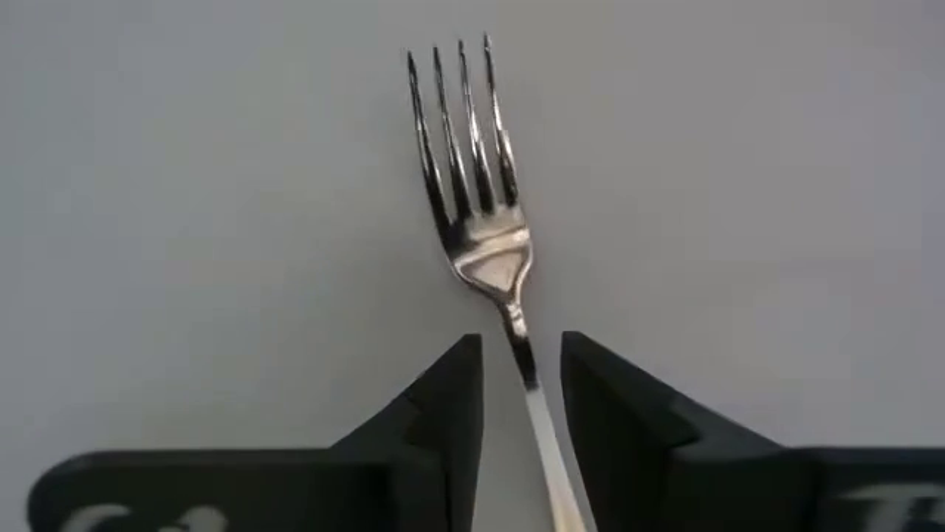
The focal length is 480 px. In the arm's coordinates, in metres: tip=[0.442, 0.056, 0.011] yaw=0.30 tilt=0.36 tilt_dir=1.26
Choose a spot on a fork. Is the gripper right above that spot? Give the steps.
Fork: pixel (493, 254)
Going straight down, the gripper lands at: (521, 354)
Offset right in the image ≈ -0.007 m
Offset up in the image ≈ 0.022 m
Image right, in the arm's axes = (cos(yaw), sin(yaw)) = (cos(0.30), sin(0.30)) = (0.955, 0.296)
Image up, in the arm's axes = (-sin(yaw), cos(yaw)) = (-0.296, 0.955)
Move = offset right * image right + offset up * image up = -0.007 * (0.955, 0.296) + 0.022 * (-0.296, 0.955) = (-0.013, 0.019) m
New position = tip + move = (0.442, 0.056) + (-0.013, 0.019) = (0.429, 0.075) m
Length of the move = sqrt((-0.013)^2 + 0.019^2) = 0.023 m
Lined up (within 0.02 m)? 0.023 >= 0.02, so no
